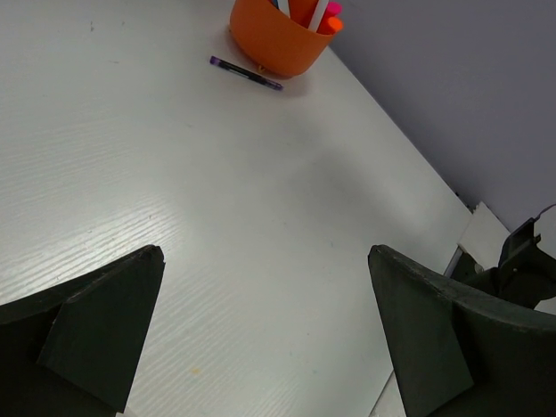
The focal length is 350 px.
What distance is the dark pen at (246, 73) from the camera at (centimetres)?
About 49.4 centimetres
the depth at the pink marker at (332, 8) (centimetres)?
About 48.7 centimetres
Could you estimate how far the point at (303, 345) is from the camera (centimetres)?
About 32.2 centimetres
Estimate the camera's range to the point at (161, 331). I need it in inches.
About 10.4 inches
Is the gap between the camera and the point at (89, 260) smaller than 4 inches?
No
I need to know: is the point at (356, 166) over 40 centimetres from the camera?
Yes
